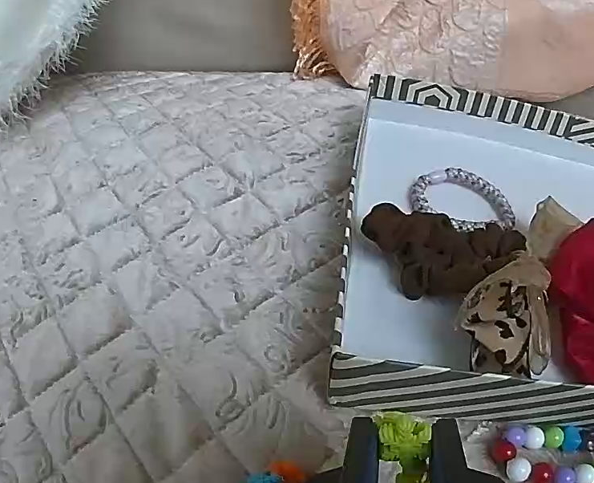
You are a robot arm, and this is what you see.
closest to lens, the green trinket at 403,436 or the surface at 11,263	The green trinket at 403,436
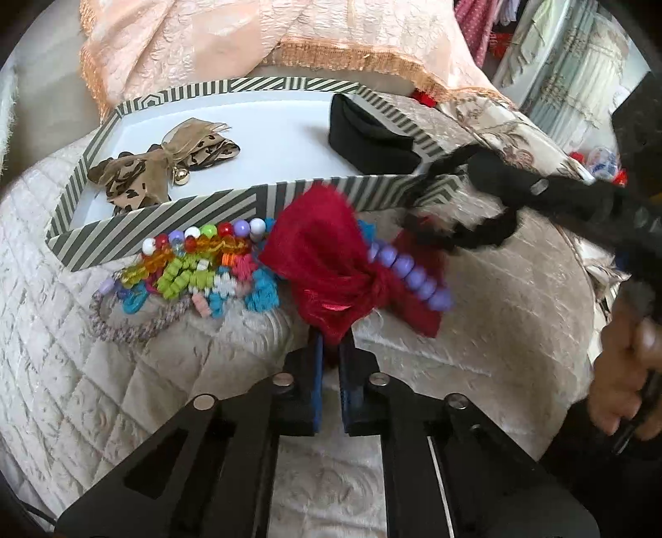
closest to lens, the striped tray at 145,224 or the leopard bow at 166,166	The striped tray
